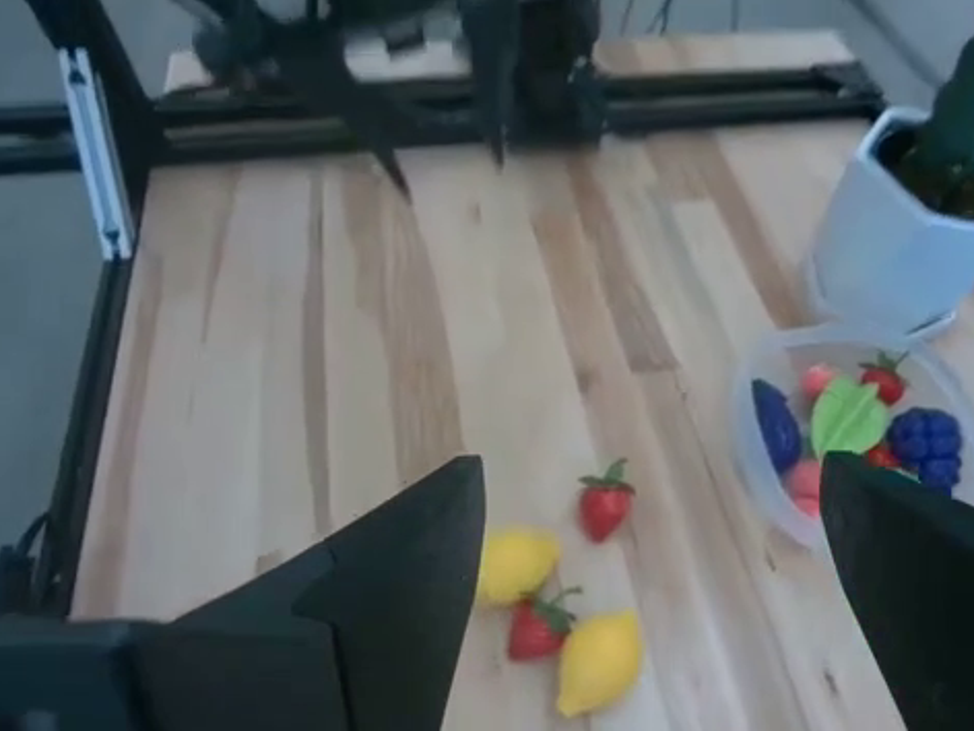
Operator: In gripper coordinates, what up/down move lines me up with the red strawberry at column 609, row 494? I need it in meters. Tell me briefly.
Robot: Shift 0.169 m down.
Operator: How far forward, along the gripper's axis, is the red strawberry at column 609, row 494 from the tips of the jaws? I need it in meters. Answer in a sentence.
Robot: The forward offset of the red strawberry at column 609, row 494 from the gripper's fingertips along the tool axis is 0.271 m.
